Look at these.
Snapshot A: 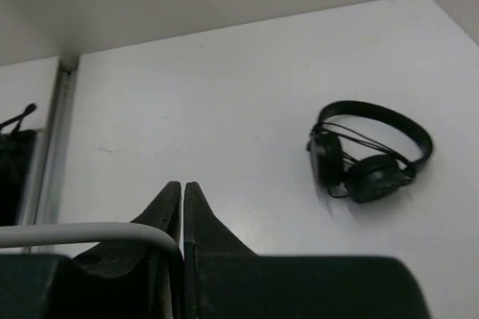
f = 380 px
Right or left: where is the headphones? Right
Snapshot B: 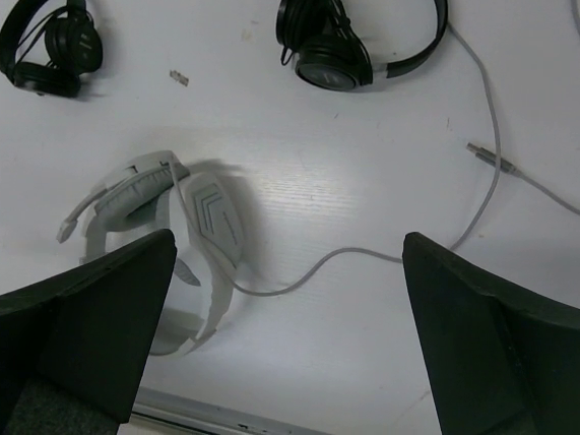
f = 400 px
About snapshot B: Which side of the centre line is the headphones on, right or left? Left
